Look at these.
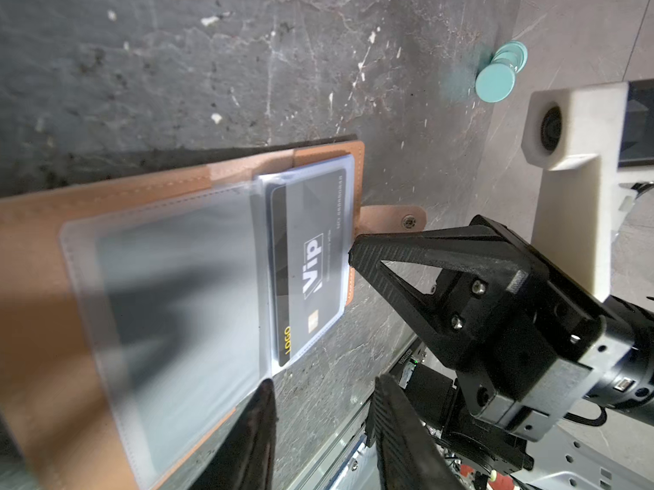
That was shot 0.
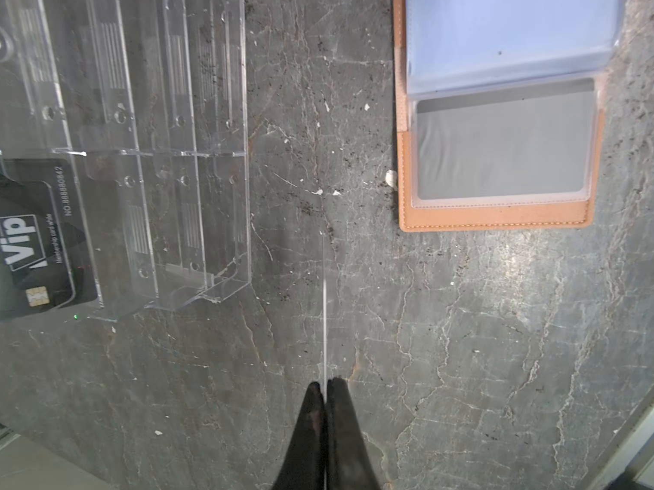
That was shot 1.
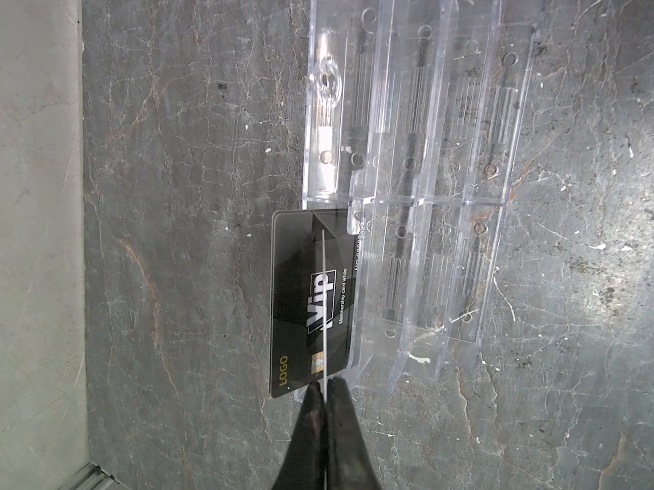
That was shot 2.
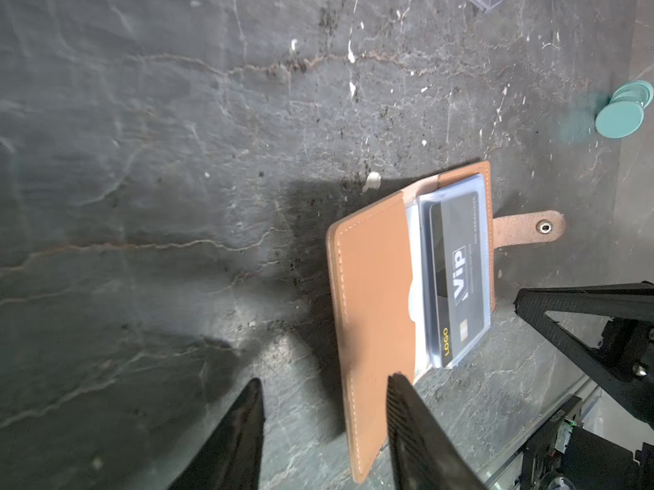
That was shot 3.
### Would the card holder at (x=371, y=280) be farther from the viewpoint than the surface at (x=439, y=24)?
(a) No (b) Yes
(a)

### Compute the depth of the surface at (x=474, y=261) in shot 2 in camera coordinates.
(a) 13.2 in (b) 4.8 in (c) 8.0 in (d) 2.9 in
(c)

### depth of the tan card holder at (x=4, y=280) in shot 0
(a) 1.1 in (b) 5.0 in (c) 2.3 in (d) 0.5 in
(c)

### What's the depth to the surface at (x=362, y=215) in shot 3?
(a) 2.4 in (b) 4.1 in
(b)

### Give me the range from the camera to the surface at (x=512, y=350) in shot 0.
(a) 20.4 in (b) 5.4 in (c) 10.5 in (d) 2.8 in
(b)

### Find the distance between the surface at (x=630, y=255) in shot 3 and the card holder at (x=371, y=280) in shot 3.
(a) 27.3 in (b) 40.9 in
(a)

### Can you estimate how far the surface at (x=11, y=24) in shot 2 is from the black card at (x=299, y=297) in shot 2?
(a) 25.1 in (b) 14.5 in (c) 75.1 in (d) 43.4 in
(b)

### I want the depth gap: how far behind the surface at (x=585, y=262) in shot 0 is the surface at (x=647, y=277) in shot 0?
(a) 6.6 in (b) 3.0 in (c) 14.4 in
(c)

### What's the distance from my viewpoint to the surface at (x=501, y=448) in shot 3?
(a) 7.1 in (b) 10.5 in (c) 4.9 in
(b)

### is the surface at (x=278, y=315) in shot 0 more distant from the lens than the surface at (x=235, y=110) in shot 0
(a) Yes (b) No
(a)

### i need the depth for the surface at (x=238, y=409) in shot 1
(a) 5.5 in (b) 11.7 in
(b)

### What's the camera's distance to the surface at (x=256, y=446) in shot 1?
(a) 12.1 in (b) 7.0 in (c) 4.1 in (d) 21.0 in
(a)

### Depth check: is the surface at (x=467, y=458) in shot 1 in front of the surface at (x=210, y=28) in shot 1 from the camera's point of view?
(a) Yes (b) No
(b)

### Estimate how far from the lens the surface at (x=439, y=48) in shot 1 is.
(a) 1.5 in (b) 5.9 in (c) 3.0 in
(b)

